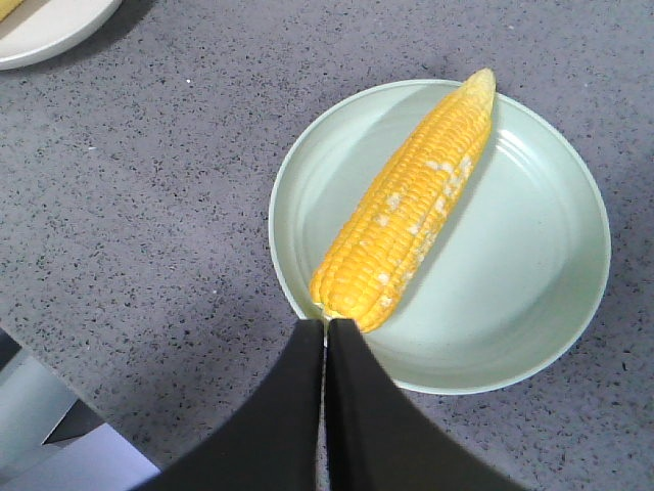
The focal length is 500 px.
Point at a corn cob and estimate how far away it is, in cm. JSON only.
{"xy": [409, 205], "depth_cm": 24.7}
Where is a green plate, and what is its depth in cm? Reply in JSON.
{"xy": [531, 256], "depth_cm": 30.3}
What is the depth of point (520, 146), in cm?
32.5
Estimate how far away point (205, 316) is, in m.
0.284
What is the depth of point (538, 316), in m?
0.280
